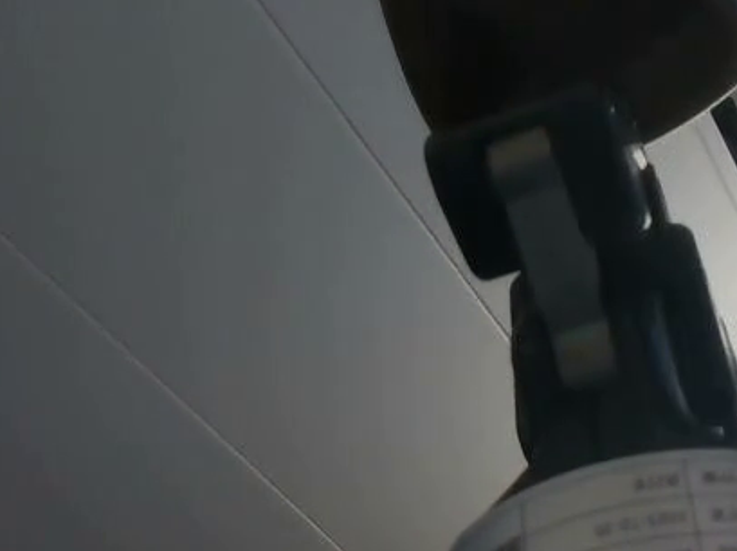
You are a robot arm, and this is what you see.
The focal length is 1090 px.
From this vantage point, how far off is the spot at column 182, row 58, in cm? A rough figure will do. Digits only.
139
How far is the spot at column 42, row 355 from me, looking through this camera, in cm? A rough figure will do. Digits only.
155
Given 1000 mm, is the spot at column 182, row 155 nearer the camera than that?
nope
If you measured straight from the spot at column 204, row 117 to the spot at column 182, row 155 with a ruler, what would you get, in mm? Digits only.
59
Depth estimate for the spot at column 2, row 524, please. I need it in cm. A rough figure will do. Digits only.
166
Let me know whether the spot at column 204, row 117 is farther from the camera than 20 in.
yep
